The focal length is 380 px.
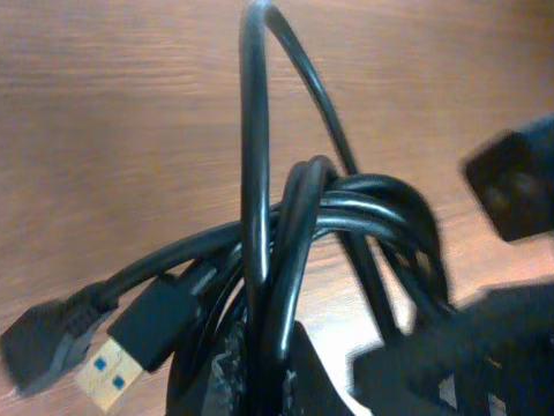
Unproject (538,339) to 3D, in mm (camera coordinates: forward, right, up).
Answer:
(111, 78, -39)

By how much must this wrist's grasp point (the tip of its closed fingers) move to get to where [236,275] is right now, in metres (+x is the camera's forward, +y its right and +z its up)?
(0.017, -0.010, 0.014)

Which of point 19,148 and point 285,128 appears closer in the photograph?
point 19,148

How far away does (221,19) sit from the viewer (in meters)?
0.340

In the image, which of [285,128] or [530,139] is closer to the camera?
[530,139]

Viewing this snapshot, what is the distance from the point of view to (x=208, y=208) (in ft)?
0.943

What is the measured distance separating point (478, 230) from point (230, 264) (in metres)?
0.410

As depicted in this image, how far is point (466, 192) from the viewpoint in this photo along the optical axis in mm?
446

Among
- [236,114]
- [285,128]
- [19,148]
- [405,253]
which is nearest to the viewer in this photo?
[405,253]

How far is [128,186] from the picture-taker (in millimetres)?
263

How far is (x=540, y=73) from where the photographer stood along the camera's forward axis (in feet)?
2.064

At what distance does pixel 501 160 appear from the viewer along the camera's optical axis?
160mm

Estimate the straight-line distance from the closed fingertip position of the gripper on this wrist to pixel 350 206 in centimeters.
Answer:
4.8

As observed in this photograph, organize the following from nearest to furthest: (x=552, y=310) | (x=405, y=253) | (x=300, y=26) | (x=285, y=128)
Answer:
(x=552, y=310)
(x=405, y=253)
(x=285, y=128)
(x=300, y=26)

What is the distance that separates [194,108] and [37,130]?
0.371 feet

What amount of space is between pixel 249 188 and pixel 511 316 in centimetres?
8.7

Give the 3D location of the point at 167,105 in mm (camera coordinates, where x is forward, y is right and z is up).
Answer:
(293, -86, 80)

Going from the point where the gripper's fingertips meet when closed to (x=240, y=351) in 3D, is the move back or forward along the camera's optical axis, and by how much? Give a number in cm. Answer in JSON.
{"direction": "back", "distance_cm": 2.0}

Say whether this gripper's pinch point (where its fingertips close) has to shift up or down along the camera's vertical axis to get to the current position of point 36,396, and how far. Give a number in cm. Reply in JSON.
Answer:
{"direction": "down", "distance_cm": 7.3}

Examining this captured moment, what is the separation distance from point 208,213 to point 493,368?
0.703ft

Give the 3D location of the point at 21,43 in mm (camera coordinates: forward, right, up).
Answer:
(254, -176, 113)

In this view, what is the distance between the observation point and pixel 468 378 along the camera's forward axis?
0.112 meters

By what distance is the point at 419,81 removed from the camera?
45.8cm

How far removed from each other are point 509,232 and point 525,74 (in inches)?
22.48

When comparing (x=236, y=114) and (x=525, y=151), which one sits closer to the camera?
(x=525, y=151)

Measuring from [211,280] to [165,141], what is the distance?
0.201 m

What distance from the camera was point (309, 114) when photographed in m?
0.361
